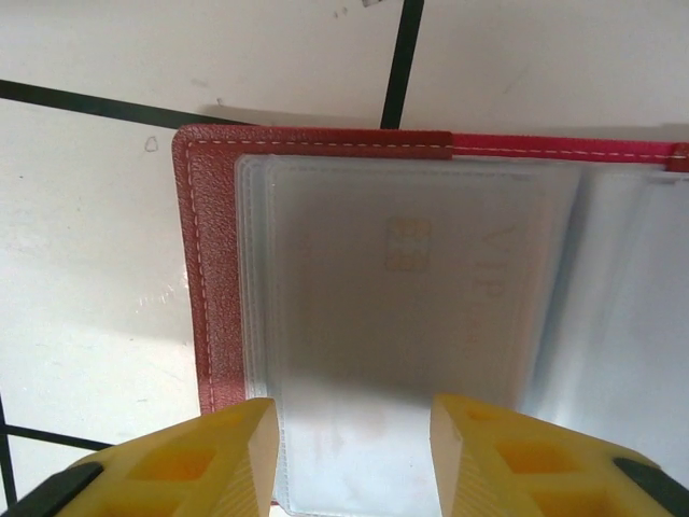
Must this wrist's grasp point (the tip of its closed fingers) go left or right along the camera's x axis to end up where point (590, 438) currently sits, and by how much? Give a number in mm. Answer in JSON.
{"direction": "right", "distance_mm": 38}

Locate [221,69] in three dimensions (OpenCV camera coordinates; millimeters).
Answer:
(-26, -40, 88)

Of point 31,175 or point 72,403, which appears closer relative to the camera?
point 31,175

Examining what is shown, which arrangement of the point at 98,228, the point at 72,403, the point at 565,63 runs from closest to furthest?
the point at 565,63, the point at 98,228, the point at 72,403

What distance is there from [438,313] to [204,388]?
0.06m

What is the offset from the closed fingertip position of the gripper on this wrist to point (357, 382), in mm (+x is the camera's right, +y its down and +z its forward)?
(1, -6, 9)

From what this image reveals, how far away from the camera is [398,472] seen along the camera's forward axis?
11.2cm

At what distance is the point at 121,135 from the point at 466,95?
0.08 m

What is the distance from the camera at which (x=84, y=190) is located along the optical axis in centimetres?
10.0

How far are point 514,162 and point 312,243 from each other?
0.146ft

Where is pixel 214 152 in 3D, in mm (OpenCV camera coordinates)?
(-27, -23, 89)

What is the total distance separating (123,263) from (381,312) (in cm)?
6.6

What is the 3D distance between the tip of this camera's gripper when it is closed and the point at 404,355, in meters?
0.02

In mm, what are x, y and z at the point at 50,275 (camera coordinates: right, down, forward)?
(-76, 3, 109)

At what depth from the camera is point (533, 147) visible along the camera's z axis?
3.40 inches

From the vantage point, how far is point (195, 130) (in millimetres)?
89

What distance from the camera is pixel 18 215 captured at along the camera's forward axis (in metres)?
0.10

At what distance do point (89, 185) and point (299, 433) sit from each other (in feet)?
0.26

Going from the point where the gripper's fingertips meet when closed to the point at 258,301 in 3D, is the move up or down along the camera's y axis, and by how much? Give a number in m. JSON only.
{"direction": "up", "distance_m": 0.026}

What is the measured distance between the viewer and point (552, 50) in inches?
3.24

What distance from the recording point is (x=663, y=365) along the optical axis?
9.7cm

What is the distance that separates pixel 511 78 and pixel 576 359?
2.51 inches

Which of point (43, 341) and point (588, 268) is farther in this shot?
point (43, 341)

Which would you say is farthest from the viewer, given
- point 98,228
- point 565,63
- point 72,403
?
point 72,403

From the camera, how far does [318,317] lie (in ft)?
0.32

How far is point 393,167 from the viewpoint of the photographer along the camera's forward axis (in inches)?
3.34
